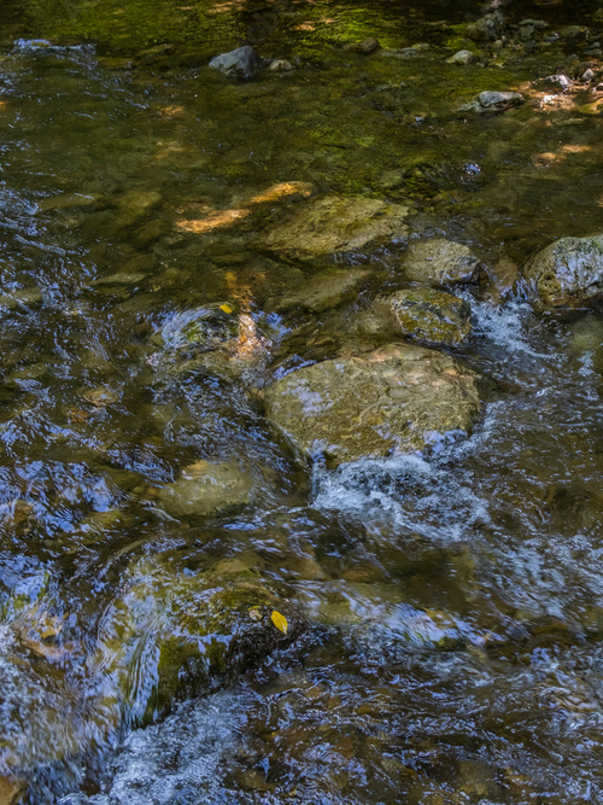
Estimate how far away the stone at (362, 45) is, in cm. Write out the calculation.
Edge pixels: (343, 49), (376, 38)
True size ≈ 36.0 cm
Size in the image = √((376 - 343)² + (49 - 38)²) = 35 px
Focal length ≈ 750 px
Depth = focal length · true size / size in the image = 750 · 36.0 / 35 = 771.4 cm
